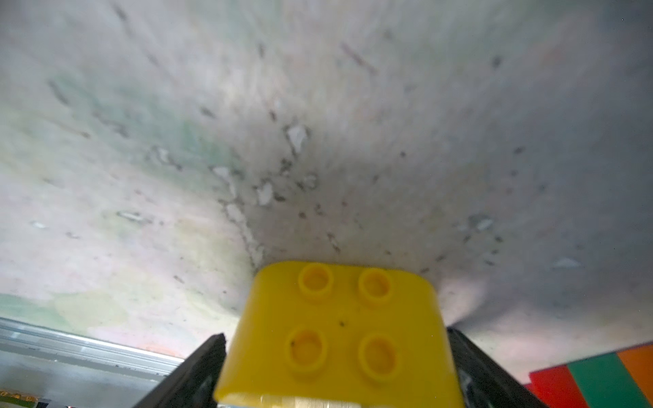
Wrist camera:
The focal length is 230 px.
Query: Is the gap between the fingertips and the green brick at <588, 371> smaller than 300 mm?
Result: yes
